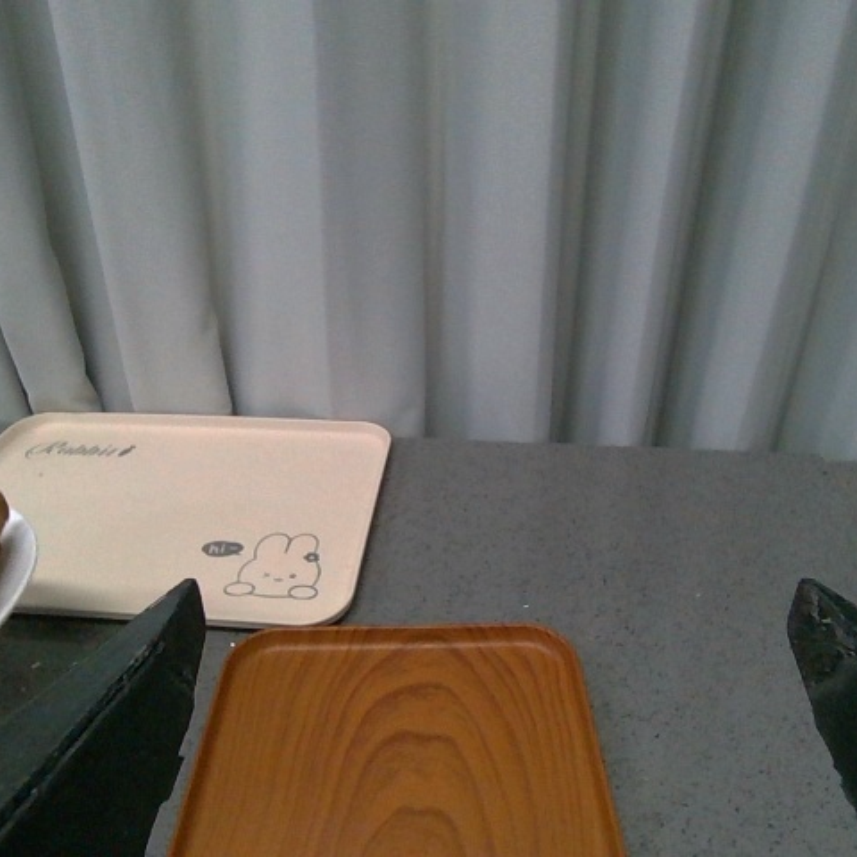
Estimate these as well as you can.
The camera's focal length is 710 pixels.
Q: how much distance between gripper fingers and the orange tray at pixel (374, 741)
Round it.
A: Something like 13in.
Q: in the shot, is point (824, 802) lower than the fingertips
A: Yes.
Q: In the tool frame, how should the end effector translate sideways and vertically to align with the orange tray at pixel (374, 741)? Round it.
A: You'd move 1in left and 11in down.
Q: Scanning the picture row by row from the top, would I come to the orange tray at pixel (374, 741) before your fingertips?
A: No.
